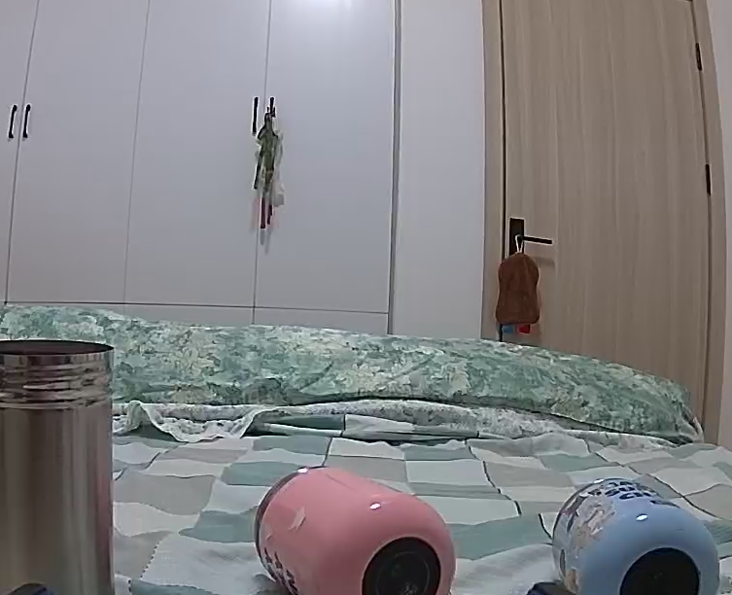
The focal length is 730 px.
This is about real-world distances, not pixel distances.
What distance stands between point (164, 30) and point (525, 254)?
4.766 feet

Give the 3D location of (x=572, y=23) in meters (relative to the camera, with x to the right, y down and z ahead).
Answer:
(0.768, -1.026, 2.492)

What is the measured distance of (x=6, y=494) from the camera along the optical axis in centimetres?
23.4

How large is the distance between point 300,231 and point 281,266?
0.429ft

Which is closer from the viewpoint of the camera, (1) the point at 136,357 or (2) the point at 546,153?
(1) the point at 136,357

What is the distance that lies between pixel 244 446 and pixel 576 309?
1729 mm

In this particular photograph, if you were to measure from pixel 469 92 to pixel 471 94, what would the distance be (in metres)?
0.012

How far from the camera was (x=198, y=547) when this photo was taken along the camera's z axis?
46.6 centimetres

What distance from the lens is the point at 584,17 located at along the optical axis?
8.196 feet

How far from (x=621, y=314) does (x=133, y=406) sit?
6.124 feet

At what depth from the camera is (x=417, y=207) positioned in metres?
2.393

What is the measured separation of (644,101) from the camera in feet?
8.181

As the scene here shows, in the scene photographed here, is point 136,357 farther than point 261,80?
No

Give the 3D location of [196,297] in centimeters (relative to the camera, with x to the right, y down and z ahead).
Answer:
(-54.4, -0.4, 231.6)

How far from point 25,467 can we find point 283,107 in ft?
7.430

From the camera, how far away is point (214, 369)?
46.02 inches

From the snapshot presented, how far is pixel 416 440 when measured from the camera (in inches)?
41.25

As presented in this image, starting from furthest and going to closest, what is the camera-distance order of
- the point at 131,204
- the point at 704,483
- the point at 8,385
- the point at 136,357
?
the point at 131,204 → the point at 136,357 → the point at 704,483 → the point at 8,385

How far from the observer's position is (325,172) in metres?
2.377

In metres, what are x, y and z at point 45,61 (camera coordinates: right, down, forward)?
(-1.115, -0.884, 2.342)

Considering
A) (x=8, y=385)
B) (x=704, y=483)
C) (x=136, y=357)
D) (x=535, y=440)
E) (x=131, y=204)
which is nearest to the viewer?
(x=8, y=385)

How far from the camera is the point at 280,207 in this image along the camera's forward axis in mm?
2358
